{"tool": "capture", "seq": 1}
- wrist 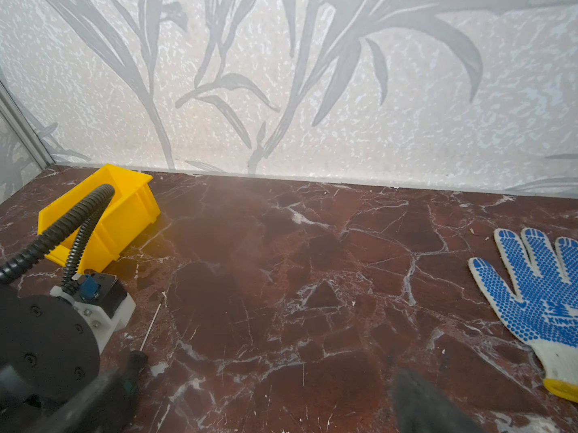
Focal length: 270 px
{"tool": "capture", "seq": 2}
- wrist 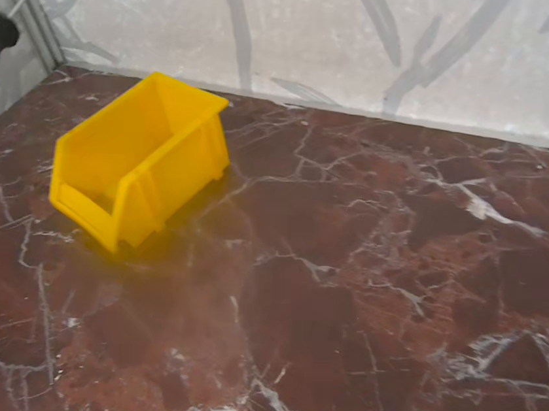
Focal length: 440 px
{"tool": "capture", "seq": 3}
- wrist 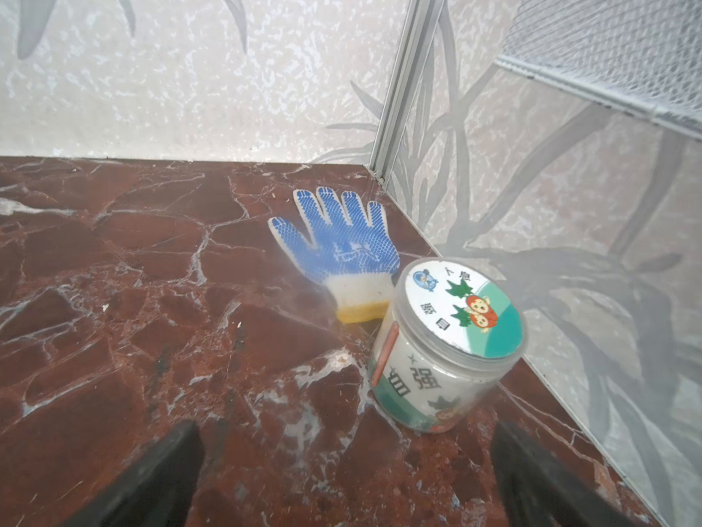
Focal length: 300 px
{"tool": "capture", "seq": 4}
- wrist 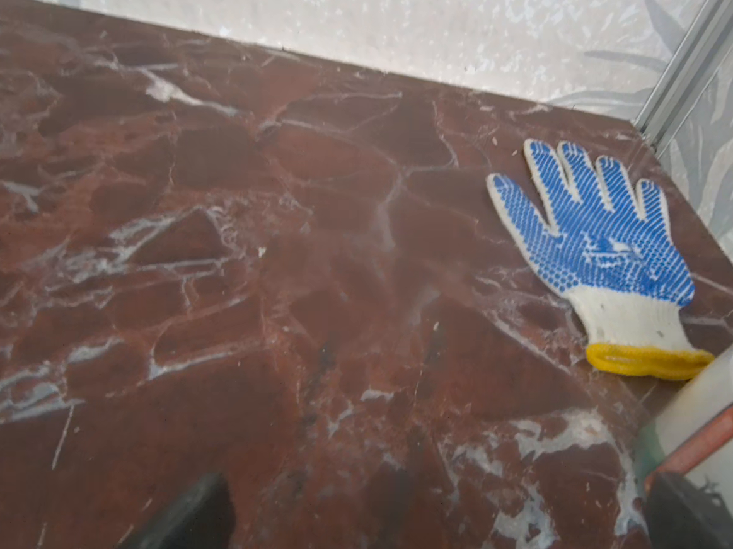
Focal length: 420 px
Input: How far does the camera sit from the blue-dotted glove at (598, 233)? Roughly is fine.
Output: roughly 28cm
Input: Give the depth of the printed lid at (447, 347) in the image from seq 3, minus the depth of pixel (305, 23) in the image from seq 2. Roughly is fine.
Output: -40cm
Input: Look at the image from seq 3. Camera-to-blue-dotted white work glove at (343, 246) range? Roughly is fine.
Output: roughly 34cm
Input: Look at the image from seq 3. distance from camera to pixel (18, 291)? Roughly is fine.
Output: roughly 22cm
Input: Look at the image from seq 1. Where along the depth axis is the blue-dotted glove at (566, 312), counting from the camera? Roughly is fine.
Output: roughly 34cm
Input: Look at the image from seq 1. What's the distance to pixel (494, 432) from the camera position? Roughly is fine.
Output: roughly 27cm
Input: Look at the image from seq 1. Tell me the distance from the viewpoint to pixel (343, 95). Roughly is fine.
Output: roughly 48cm
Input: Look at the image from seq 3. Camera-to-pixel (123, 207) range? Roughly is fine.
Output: roughly 31cm
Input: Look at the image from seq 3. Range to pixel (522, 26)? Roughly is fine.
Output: roughly 21cm
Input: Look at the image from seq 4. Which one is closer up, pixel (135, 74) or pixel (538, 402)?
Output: pixel (538, 402)
